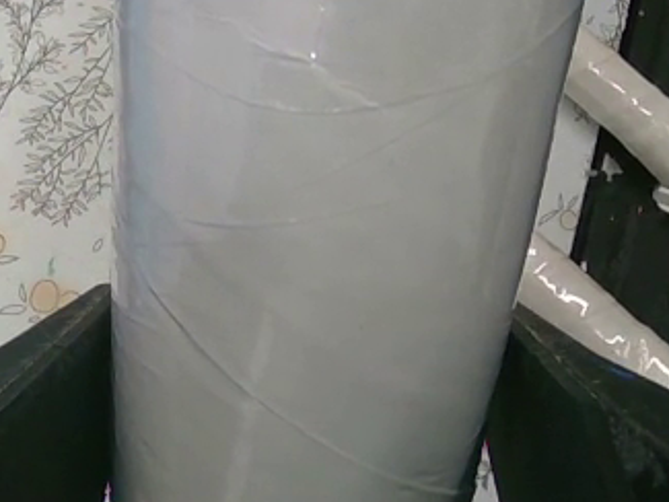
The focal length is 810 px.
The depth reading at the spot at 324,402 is 10.1 centimetres.
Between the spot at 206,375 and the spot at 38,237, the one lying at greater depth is the spot at 38,237.
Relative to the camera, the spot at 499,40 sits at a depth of 8.8 centimetres.
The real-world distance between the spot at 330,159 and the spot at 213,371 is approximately 3.2 centimetres.
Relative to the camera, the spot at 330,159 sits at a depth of 8.9 centimetres.
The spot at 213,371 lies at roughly 10.2 centimetres from the camera.
